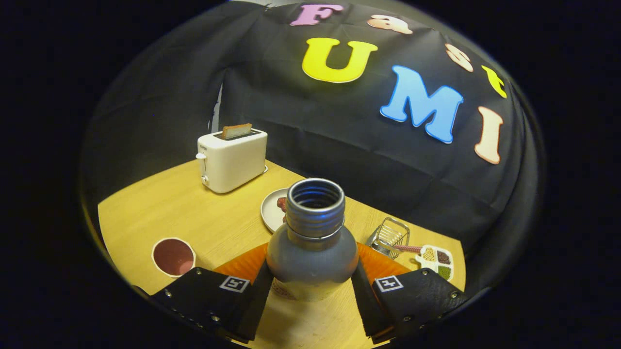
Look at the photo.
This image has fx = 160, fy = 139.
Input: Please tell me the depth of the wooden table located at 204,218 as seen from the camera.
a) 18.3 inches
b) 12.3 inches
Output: b)
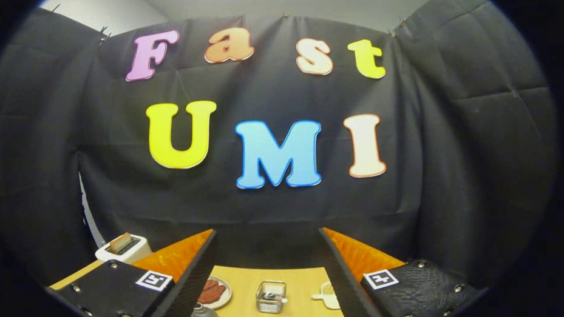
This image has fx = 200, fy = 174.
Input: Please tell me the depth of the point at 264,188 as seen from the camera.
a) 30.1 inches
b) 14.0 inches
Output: a)
